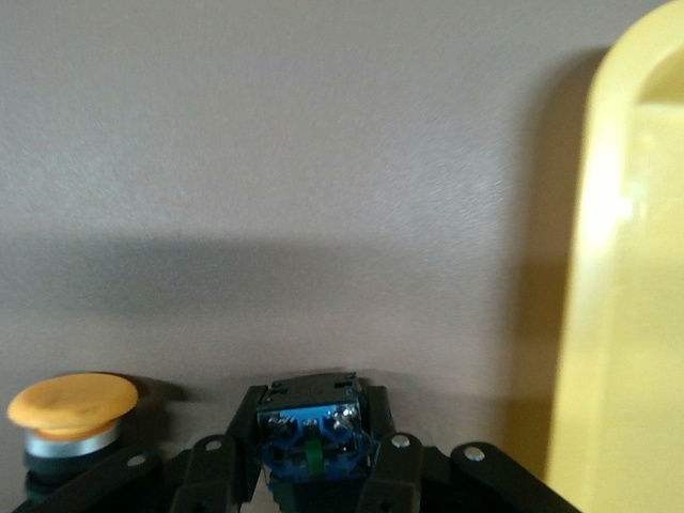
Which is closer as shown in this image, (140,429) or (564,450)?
(564,450)

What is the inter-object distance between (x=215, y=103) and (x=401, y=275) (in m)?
0.099

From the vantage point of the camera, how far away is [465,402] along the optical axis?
163 mm

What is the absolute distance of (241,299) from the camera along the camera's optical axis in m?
0.164

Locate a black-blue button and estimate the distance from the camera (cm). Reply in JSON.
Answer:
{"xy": [310, 429], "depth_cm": 13.0}

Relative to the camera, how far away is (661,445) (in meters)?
0.164

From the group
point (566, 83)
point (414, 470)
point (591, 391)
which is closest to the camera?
point (414, 470)

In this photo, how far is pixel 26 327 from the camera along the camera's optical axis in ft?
0.543

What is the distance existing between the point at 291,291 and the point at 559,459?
0.359 feet

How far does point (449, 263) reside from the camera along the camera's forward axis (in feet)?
0.528

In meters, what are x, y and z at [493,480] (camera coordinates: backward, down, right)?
(-0.098, 0.053, 0.035)

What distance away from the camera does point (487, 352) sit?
16.2cm

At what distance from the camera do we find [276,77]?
15.9 centimetres

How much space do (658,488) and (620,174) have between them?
0.426 feet

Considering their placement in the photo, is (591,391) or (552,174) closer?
(591,391)

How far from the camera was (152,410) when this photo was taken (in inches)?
6.56

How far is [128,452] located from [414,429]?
103 mm

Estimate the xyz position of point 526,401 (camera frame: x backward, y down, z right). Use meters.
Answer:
(-0.162, 0.057, 0.072)
